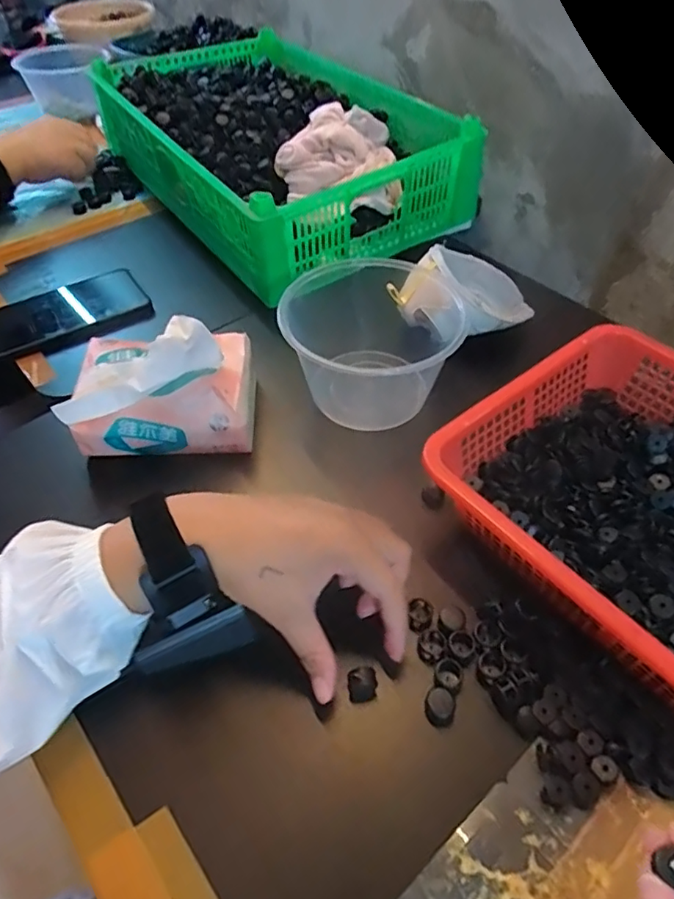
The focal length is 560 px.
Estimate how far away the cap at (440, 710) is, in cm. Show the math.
Edge pixels: (439, 686), (439, 728)
True span ≈ 2.5 cm
Apparent span = 728 − 686 = 42 px
Depth = focal length × true span / apparent span = 560 × 2.5 / 42 = 33.3 cm
